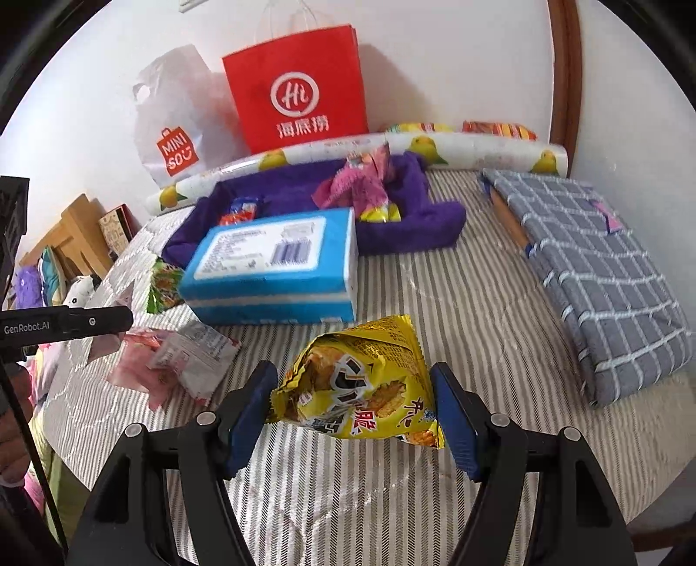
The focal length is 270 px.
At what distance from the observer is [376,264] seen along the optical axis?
0.882 ft

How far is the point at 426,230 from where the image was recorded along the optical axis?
0.249m

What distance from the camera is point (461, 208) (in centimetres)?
24.1

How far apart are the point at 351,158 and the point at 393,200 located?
83 millimetres

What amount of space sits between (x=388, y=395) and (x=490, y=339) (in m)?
0.138

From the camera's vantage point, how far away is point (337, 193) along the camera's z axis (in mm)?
266

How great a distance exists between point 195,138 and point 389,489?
573mm

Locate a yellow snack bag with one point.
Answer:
(357,383)

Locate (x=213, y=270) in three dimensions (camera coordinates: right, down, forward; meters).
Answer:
(-0.118, -0.022, 0.204)

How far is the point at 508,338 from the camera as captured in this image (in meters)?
0.193

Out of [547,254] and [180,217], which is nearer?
[547,254]

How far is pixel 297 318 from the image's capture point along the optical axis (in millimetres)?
221

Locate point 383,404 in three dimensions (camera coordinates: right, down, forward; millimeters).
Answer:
(12, 41, 96)

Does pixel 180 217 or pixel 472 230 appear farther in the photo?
pixel 180 217

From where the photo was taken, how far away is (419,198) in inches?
11.31

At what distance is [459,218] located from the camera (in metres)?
0.243

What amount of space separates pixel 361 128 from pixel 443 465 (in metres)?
0.480

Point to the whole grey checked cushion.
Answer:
(600, 270)

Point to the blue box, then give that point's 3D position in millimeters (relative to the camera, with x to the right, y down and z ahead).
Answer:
[278, 265], at (-56, -23, 194)

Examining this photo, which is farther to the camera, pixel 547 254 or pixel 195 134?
pixel 195 134
